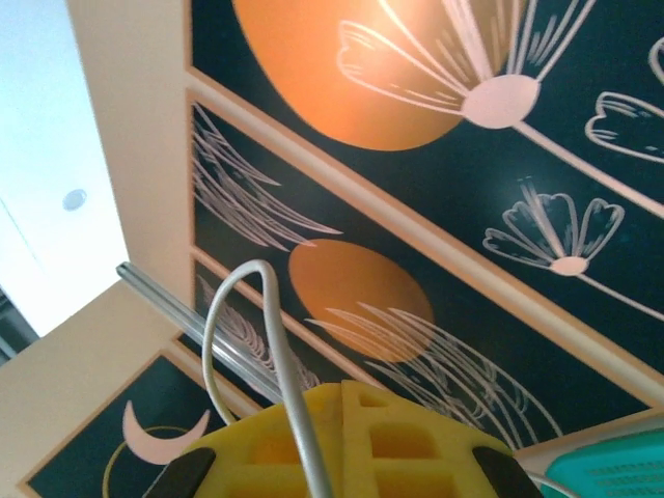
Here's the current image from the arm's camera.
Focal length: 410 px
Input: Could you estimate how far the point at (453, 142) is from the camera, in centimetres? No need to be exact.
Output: 35 cm
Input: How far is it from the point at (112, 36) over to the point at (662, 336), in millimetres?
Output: 678 mm
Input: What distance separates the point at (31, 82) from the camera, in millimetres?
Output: 1635 mm
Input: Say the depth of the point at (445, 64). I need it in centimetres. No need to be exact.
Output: 32 cm
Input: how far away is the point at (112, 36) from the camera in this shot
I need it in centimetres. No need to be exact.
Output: 51 cm
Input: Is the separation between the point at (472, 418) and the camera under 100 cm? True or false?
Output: true
